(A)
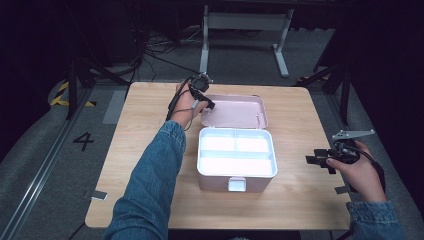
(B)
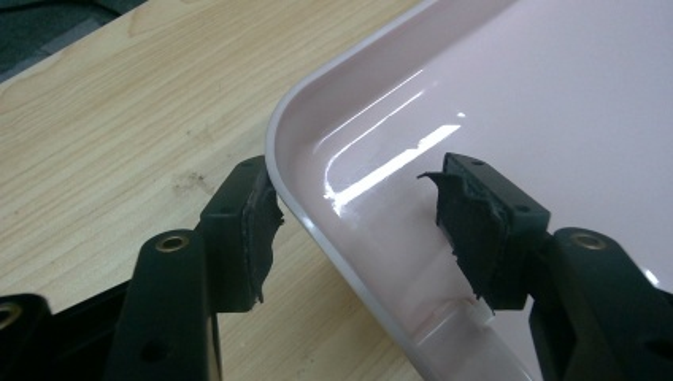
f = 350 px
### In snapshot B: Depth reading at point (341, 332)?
~18 cm.

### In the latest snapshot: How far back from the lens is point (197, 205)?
~20 cm.

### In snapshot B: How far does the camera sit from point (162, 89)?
~22 cm.

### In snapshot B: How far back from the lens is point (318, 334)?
~18 cm.

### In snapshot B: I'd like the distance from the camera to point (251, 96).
~22 cm.

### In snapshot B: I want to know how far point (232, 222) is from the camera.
~8 cm.

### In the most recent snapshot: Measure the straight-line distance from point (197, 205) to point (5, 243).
~10 cm.

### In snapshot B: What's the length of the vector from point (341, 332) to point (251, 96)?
~15 cm.

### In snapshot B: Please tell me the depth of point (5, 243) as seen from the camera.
~19 cm.

